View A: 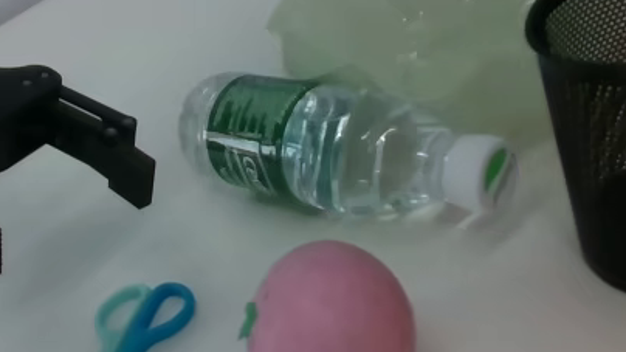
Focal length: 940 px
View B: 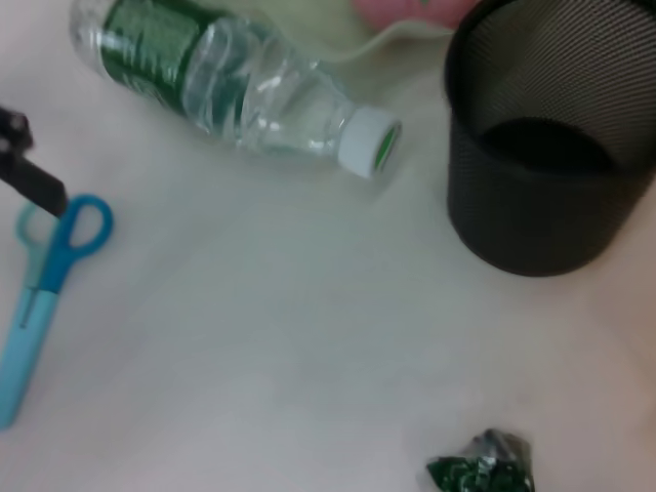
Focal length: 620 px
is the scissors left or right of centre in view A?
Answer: Left.
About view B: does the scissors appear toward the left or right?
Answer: Left.
